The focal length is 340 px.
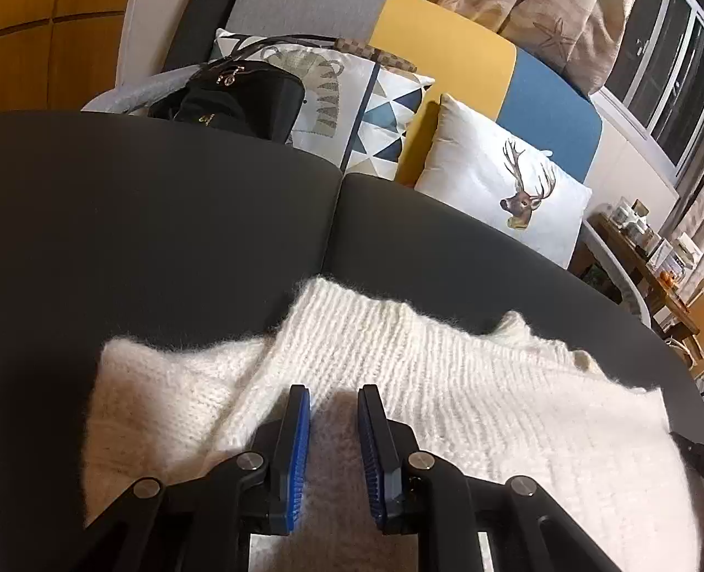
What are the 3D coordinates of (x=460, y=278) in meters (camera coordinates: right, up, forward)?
(0.088, 0.007, 0.269)

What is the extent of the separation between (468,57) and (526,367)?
853 millimetres

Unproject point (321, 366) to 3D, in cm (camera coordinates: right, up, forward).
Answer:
(-1.2, -3.1, 12.9)

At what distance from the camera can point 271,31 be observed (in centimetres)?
64.7

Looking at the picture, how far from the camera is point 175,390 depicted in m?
0.101

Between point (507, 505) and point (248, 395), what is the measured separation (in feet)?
0.284

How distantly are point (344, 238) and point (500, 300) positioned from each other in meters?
0.141

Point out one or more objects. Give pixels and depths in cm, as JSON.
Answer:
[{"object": "dark cushion", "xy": [113, 245], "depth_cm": 16.6}, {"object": "white knitted sweater", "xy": [444, 411], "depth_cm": 12.9}, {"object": "folded sleeve", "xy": [152, 383], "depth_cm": 10.0}]

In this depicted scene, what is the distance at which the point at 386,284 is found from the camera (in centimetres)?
22.6

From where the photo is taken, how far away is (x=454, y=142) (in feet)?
2.338

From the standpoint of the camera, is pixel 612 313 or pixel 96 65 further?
pixel 96 65

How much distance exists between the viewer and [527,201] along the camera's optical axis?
735 mm

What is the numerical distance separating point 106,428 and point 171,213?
6.23 inches

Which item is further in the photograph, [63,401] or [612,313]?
[612,313]

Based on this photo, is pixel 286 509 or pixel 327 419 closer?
pixel 286 509

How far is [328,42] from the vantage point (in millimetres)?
643

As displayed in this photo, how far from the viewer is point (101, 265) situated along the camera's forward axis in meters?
0.153

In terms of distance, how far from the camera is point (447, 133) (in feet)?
2.360
